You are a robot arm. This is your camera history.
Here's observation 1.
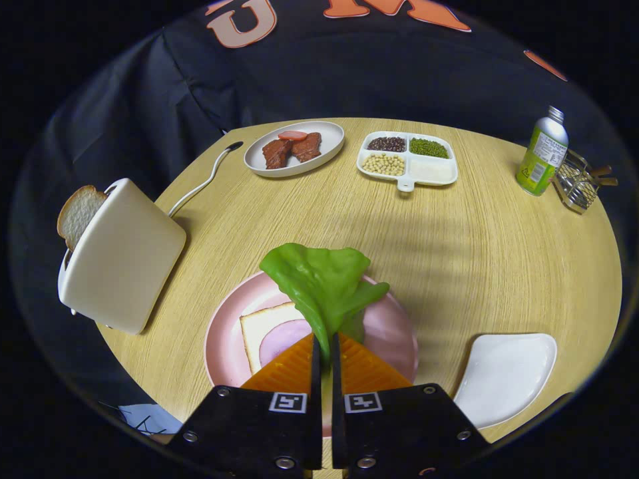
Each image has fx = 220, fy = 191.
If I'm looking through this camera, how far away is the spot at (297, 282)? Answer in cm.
15.1 cm
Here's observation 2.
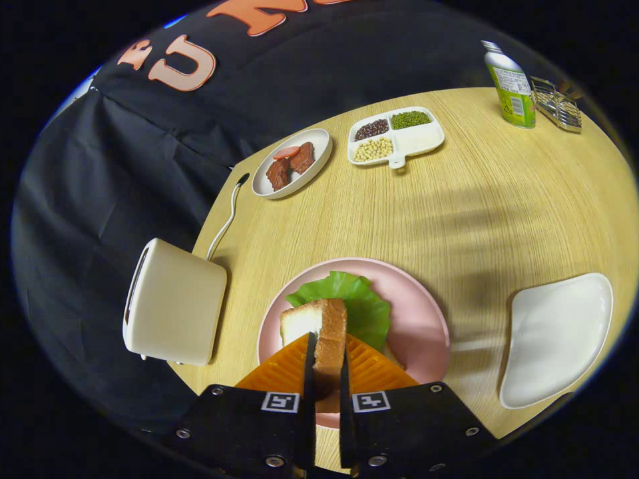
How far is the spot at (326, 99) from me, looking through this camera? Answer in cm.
51.5 cm
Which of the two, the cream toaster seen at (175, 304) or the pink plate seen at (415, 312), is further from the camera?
The cream toaster
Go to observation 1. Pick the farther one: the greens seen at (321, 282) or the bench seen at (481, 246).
The bench
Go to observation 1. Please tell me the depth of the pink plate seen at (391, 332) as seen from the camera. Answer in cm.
16.2 cm
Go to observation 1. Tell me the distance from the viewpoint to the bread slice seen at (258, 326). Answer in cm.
18.7 cm
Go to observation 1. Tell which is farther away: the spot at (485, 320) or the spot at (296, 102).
The spot at (296, 102)
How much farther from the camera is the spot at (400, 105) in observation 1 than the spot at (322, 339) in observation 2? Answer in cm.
33.5 cm
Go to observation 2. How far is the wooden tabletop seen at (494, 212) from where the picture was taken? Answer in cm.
16.9 cm
